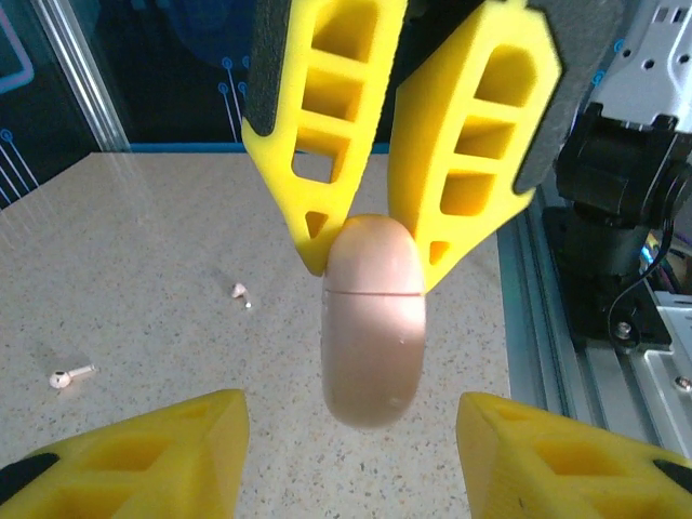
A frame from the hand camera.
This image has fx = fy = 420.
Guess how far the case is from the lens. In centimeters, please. 7.7cm
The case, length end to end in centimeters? 4.3cm
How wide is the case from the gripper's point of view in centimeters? 2.0cm
